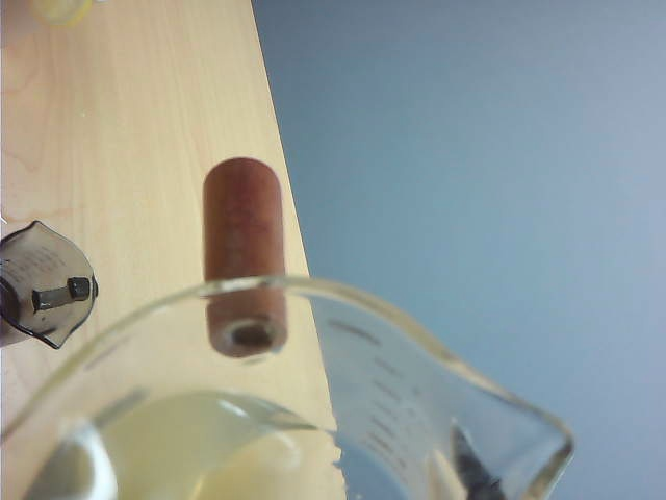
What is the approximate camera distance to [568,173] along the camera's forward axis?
690mm

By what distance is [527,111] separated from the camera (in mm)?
700

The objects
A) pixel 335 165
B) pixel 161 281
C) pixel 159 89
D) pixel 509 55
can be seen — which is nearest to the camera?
pixel 161 281

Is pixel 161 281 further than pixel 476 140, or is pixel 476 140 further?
pixel 476 140

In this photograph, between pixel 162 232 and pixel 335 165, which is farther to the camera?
pixel 335 165

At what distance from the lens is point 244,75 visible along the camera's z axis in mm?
670

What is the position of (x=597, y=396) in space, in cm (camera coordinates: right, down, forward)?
(39.0, 22.2, 71.6)

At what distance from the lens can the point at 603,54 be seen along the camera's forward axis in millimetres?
668

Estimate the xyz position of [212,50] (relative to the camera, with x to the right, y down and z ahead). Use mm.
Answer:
(-162, -254, 610)

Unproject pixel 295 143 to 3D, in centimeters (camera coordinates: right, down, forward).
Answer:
(-7.4, -17.7, 79.8)

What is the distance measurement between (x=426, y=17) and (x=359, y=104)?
16.3 centimetres

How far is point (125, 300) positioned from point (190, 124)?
0.230 metres

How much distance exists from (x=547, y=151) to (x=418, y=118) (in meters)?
0.197

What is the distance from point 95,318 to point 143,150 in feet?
0.558

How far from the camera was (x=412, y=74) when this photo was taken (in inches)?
29.25

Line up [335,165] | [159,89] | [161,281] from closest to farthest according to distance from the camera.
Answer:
1. [161,281]
2. [159,89]
3. [335,165]

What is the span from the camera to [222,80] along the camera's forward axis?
61.0 centimetres

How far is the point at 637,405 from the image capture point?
2.294ft

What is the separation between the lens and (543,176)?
700mm

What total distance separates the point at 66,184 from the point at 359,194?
19.41 inches

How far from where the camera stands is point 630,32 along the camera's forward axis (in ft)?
2.156

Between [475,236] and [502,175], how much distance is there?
10.1cm

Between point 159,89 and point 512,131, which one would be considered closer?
point 159,89
